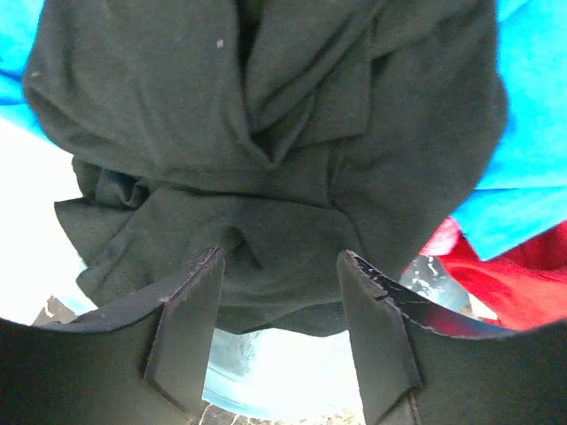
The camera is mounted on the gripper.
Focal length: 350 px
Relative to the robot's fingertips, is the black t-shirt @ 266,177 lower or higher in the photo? Higher.
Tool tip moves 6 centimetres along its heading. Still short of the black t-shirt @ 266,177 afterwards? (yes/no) No.
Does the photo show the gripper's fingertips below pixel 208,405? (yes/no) No.
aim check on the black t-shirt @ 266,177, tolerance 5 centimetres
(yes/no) Yes.
